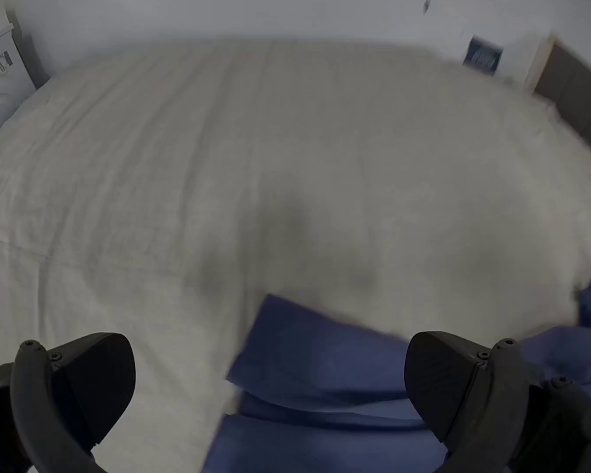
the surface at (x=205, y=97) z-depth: 35.9 centimetres
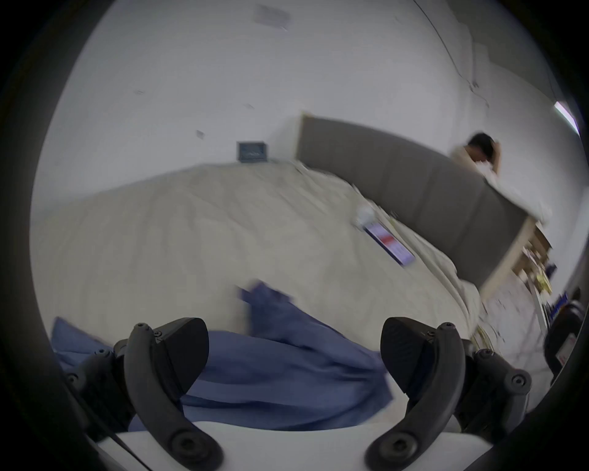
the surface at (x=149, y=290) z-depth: 23.2 centimetres
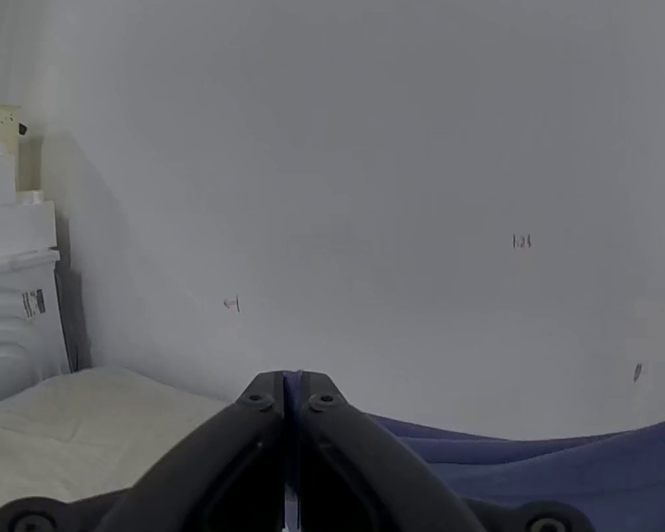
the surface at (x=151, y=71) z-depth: 84.2 centimetres
